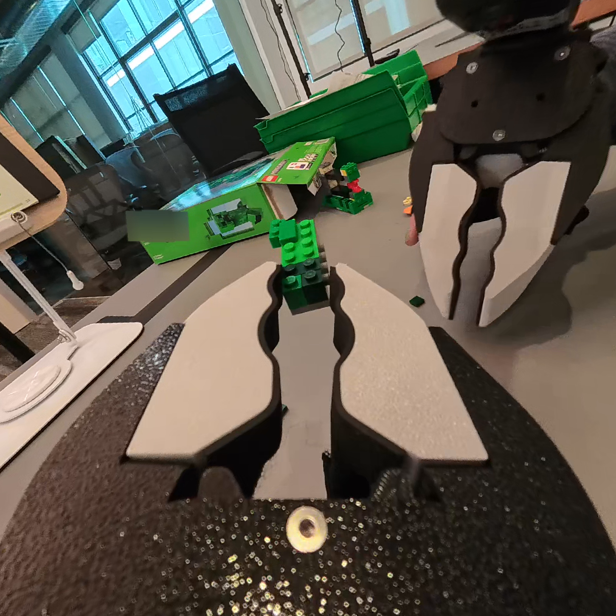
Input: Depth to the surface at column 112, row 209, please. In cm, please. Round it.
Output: Approximately 296 centimetres.
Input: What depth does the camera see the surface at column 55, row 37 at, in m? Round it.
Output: Approximately 4.39 metres.
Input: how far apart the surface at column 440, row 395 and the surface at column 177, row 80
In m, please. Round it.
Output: Approximately 6.07 metres.
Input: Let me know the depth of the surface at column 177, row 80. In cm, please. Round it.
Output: Approximately 477 centimetres.
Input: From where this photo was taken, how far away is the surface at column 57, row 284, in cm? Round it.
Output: Approximately 363 centimetres.
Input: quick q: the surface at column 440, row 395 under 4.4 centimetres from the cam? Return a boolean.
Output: False
